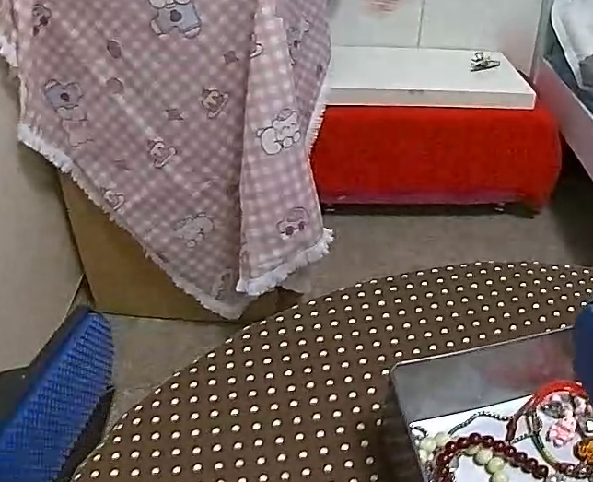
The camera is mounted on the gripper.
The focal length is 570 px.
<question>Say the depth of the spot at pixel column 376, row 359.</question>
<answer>Depth: 360 mm.</answer>
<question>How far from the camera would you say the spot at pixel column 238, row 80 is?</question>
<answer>Around 892 mm.</answer>
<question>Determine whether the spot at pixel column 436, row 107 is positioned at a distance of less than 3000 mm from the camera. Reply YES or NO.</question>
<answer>YES</answer>
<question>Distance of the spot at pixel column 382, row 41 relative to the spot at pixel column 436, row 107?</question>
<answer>Roughly 342 mm.</answer>
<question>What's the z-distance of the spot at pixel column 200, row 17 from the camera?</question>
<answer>It's roughly 840 mm from the lens.</answer>
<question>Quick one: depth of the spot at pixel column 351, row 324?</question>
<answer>It's 384 mm away.</answer>
